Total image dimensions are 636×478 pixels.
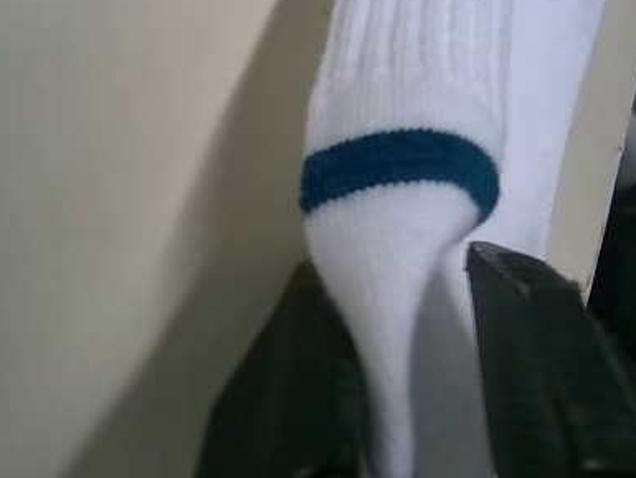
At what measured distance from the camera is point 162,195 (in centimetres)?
9.1

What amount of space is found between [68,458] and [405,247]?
0.05 m

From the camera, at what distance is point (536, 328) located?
0.231 ft

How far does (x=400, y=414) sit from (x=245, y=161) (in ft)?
0.13

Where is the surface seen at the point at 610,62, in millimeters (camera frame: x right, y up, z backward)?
(81, 49, -173)

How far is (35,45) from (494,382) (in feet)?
0.23

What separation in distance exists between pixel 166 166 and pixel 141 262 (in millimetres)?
14

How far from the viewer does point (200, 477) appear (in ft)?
0.21

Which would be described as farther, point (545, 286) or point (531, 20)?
point (531, 20)

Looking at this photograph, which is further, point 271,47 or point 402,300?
point 271,47

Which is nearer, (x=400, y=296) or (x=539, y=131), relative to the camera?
(x=400, y=296)

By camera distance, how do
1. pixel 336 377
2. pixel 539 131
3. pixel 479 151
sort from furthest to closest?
pixel 539 131 > pixel 479 151 > pixel 336 377

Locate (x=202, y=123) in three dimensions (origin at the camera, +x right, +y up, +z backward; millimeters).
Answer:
(-17, 17, -96)

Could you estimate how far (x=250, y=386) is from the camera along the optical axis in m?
0.07

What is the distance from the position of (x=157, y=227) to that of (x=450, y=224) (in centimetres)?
3.9

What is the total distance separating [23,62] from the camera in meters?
0.08

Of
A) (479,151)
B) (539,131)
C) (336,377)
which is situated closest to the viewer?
(336,377)

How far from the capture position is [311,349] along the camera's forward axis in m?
0.07

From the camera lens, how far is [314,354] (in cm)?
7.2

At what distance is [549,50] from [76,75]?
0.10 metres

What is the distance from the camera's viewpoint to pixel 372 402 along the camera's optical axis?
0.08 metres

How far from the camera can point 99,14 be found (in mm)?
91

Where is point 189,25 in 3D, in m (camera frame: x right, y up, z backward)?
(-0.019, 0.032, -0.098)
